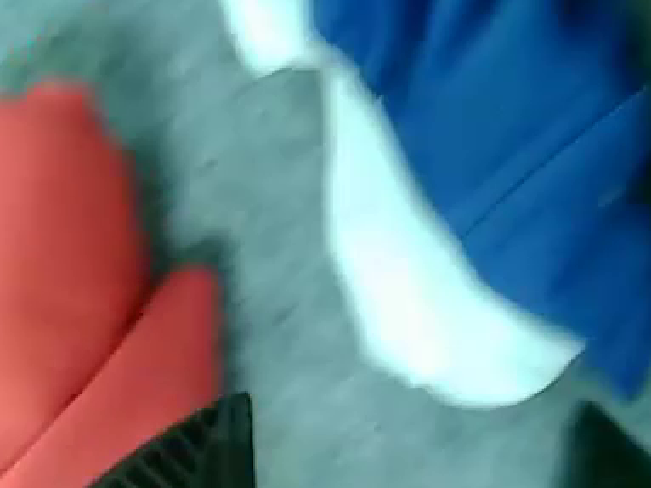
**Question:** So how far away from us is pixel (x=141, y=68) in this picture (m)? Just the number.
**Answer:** 0.235

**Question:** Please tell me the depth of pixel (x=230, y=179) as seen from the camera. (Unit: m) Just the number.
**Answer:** 0.236

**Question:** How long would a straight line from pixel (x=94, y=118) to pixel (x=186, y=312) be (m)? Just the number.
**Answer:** 0.061

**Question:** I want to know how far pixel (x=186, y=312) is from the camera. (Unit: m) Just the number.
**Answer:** 0.223

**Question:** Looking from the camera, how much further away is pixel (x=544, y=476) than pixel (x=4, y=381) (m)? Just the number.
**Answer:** 0.038

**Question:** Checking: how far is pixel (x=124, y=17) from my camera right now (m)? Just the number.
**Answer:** 0.234

